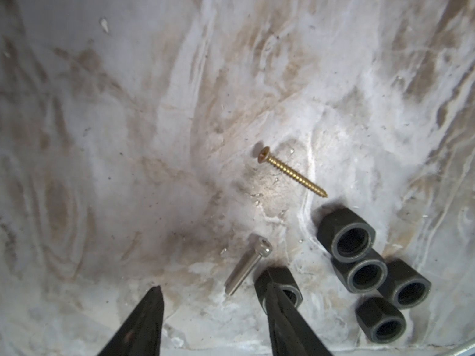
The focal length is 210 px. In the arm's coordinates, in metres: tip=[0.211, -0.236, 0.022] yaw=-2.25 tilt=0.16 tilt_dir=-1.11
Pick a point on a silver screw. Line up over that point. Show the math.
Silver screw: pixel (246, 267)
Where the gripper would land: (212, 274)
Offset right in the picture ≈ 0.018 m
Offset up in the picture ≈ 0.004 m
Picture right, in the arm's axes = (cos(yaw), sin(yaw)) = (cos(-2.25), sin(-2.25)) = (-0.628, -0.778)
Picture up, in the arm's axes = (-sin(yaw), cos(yaw)) = (0.778, -0.628)
Move = offset right × picture right + offset up × picture up = 0.018 × (-0.628, -0.778) + 0.004 × (0.778, -0.628) = (-0.008, -0.017) m
New position = tip + move = (0.211, -0.236) + (-0.008, -0.017) = (0.203, -0.253) m
Distance to move = √((-0.008)² + (-0.017)²) = 0.019 m
Already lined up (within 0.02 m)? 0.019 < 0.02, so yes
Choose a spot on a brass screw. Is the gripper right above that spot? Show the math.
Brass screw: pixel (291, 172)
Where the gripper would land: (212, 274)
Offset right in the picture ≈ 0.035 m
Offset up in the picture ≈ 0.054 m
Picture right, in the arm's axes = (cos(yaw), sin(yaw)) = (cos(-2.25), sin(-2.25)) = (-0.628, -0.778)
Picture up, in the arm's axes = (-sin(yaw), cos(yaw)) = (0.778, -0.628)
Move = offset right × picture right + offset up × picture up = 0.035 × (-0.628, -0.778) + 0.054 × (0.778, -0.628) = (0.020, -0.061) m
New position = tip + move = (0.211, -0.236) + (0.020, -0.061) = (0.231, -0.297) m
Distance to move = √(0.020² + (-0.061)²) = 0.064 m
Lined up (within 0.02 m)? 0.064 ≥ 0.02, so no
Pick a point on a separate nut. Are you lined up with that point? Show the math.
Separate nut: pixel (287, 283)
Where the gripper would land: (212, 274)
Offset right in the picture ≈ 0.037 m
Offset up in the picture ≈ 0.003 m
Picture right, in the arm's axes = (cos(yaw), sin(yaw)) = (cos(-2.25), sin(-2.25)) = (-0.628, -0.778)
Picture up, in the arm's axes = (-sin(yaw), cos(yaw)) = (0.778, -0.628)
Move = offset right × picture right + offset up × picture up = 0.037 × (-0.628, -0.778) + 0.003 × (0.778, -0.628) = (-0.021, -0.031) m
New position = tip + move = (0.211, -0.236) + (-0.021, -0.031) = (0.190, -0.267) m
Distance to move = √((-0.021)² + (-0.031)²) = 0.037 m
Lined up (within 0.02 m)? 0.037 ≥ 0.02, so no
